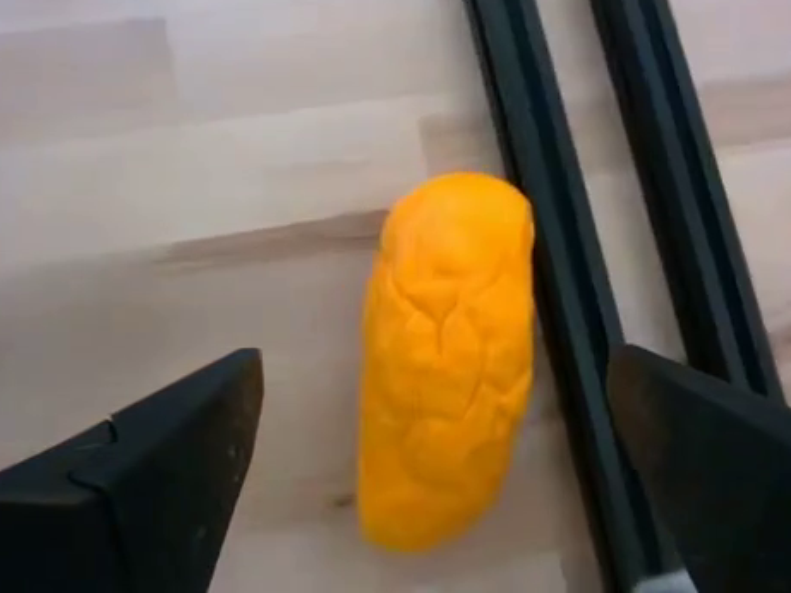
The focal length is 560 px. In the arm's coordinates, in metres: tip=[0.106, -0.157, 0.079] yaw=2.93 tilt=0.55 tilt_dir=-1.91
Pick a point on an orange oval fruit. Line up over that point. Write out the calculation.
Orange oval fruit: at (445, 357)
Spot straight below the gripper: (418, 379)
Gap right in the picture ≈ 0.007 m
Gap up in the picture ≈ 0.006 m
Picture right, in the arm's axes = (cos(yaw), sin(yaw)) = (cos(2.93), sin(2.93)) = (-0.978, 0.210)
Picture up, in the arm's axes = (-sin(yaw), cos(yaw)) = (-0.210, -0.978)
Move = gap right × picture right + gap up × picture up = 0.007 × (-0.978, 0.210) + 0.006 × (-0.210, -0.978) = (-0.008, -0.004) m
Goal = tip + move = (0.106, -0.157) + (-0.008, -0.004) = (0.098, -0.161) m
Distance to move = √((-0.008)² + (-0.004)²) = 0.009 m
Lined up before moving (within 0.02 m)? 0.009 < 0.02, so yes
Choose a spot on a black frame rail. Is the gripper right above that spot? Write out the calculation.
Black frame rail: at (548, 269)
Spot straight below the gripper: (418, 379)
Gap right in the picture ≈ 0.051 m
Gap up in the picture ≈ 0.039 m
Picture right, in the arm's axes = (cos(yaw), sin(yaw)) = (cos(2.93), sin(2.93)) = (-0.978, 0.210)
Picture up, in the arm's axes = (-sin(yaw), cos(yaw)) = (-0.210, -0.978)
Move = gap right × picture right + gap up × picture up = 0.051 × (-0.978, 0.210) + 0.039 × (-0.210, -0.978) = (-0.058, -0.027) m
Goal = tip + move = (0.106, -0.157) + (-0.058, -0.027) = (0.048, -0.184) m
Distance to move = √((-0.058)² + (-0.027)²) = 0.064 m
Lined up (within 0.02 m)? 0.064 ≥ 0.02, so no
